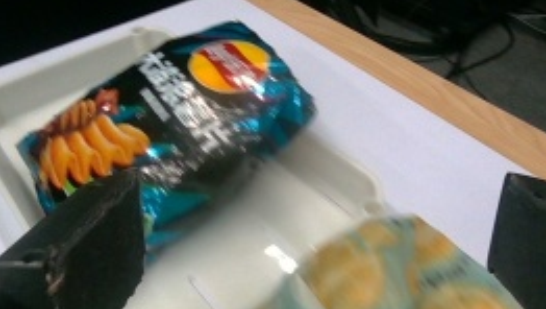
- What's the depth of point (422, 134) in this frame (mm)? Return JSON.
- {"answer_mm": 406}
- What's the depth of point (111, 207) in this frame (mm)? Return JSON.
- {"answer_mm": 80}
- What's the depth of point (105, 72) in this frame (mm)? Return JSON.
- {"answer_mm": 463}
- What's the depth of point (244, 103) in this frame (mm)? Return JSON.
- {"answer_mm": 306}
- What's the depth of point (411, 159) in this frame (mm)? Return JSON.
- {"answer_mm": 385}
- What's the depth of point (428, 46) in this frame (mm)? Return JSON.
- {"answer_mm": 1636}
